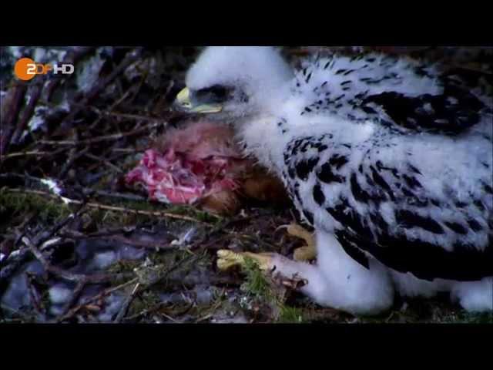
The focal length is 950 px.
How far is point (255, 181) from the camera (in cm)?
130.9
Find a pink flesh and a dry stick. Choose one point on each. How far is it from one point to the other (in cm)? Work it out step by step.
Pink flesh: pixel (189, 166), depth ≈ 137.8 cm
Dry stick: pixel (114, 208), depth ≈ 134.7 cm
Difference in the image plane ≈ 12.1 cm
Depth difference = 137.8 − 134.7 = 3.1 cm
Straight-line distance = √(difference in the image plane² + depth difference²) = √(12.1² + 3.1²) = 12.5 cm
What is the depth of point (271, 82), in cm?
125.1
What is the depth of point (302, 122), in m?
1.186
